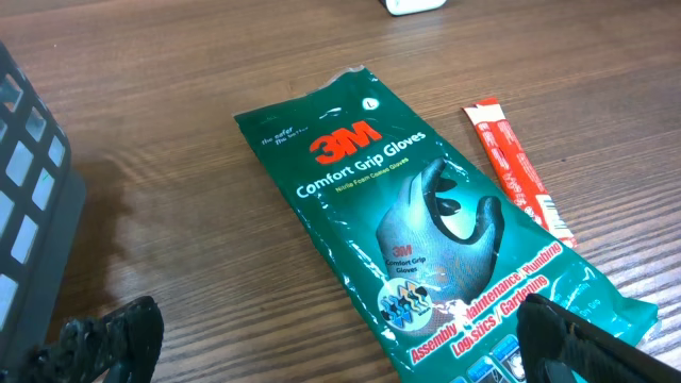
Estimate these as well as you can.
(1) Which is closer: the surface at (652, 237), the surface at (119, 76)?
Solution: The surface at (652, 237)
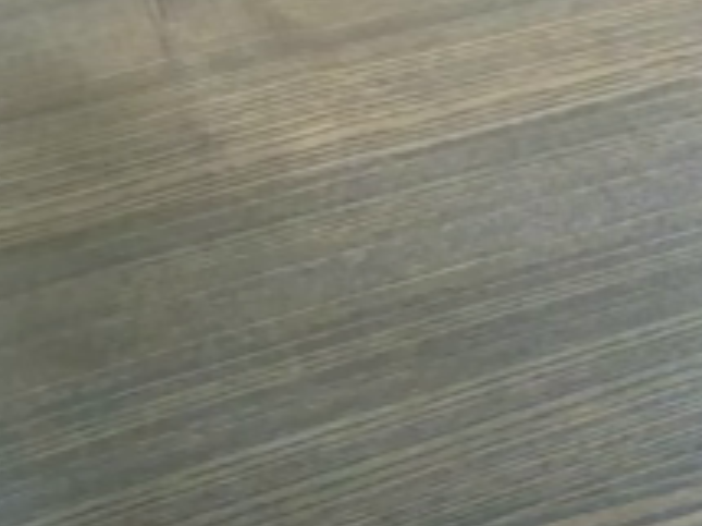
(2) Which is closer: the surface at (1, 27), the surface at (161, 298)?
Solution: The surface at (161, 298)
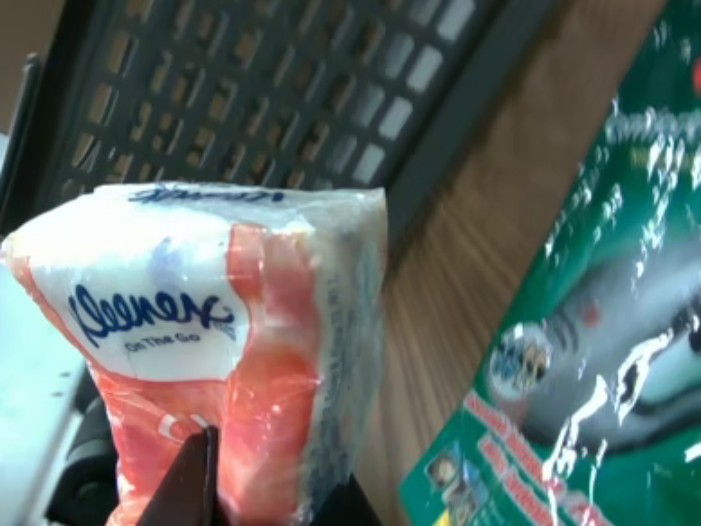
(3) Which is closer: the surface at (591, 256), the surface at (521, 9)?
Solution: The surface at (591, 256)
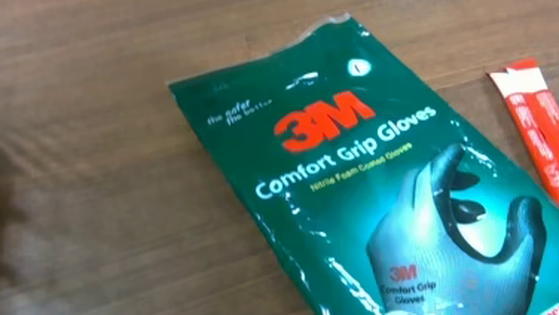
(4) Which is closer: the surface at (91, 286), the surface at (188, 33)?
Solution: The surface at (91, 286)
